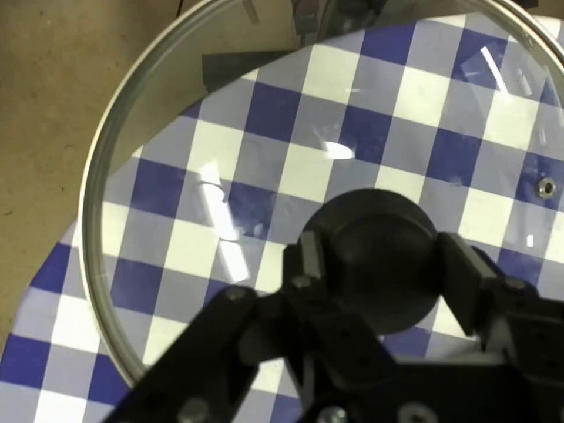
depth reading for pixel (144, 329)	39 centimetres.
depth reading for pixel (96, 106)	117 centimetres.
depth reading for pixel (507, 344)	10 centimetres.
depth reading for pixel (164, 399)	8 centimetres.
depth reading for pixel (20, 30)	116 centimetres.
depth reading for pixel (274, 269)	38 centimetres.
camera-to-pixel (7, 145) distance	118 centimetres.
